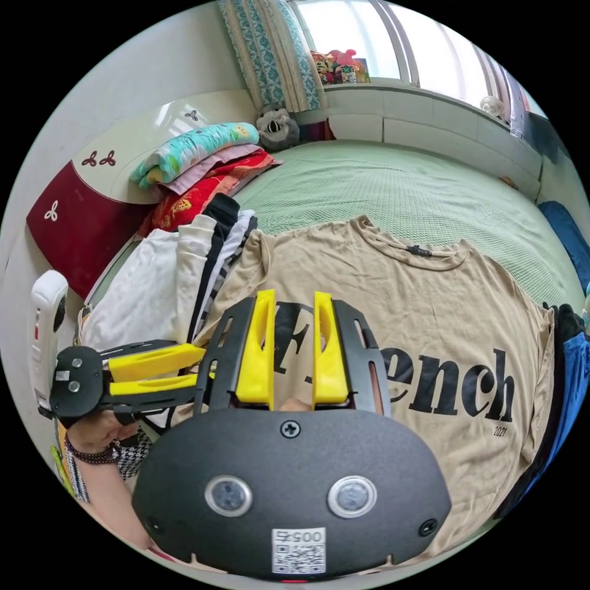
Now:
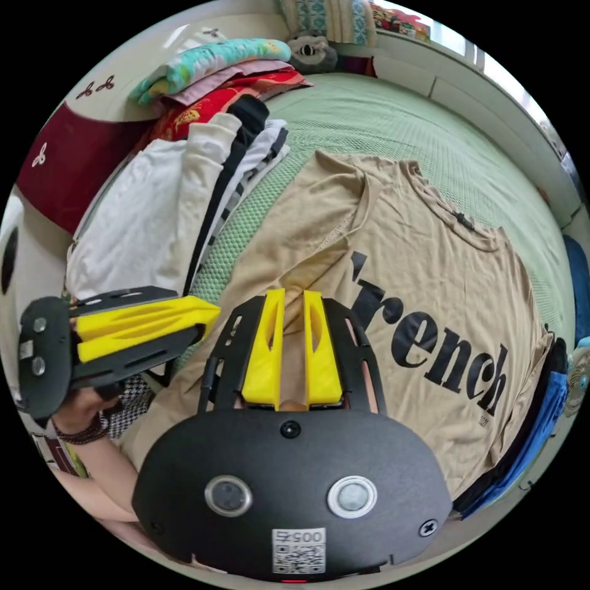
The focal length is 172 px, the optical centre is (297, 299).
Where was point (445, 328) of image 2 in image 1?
[420, 356]
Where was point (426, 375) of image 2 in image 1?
[411, 407]
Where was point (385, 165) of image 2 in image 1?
[339, 227]
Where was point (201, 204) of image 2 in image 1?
[193, 288]
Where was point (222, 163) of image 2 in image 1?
[206, 255]
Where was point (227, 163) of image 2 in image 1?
[209, 255]
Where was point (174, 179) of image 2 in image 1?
[172, 267]
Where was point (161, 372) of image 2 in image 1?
[163, 423]
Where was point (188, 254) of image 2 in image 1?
[186, 327]
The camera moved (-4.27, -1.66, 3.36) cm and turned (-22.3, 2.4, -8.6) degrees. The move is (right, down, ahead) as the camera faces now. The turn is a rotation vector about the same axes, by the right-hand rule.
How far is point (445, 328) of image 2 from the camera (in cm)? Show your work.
In image 1: (420, 356)
Lens distortion: too large to triangulate
Estimated depth ≈ 15.6 cm
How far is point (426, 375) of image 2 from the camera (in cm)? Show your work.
In image 1: (411, 407)
Lens distortion: too large to triangulate
Estimated depth ≈ 15.0 cm
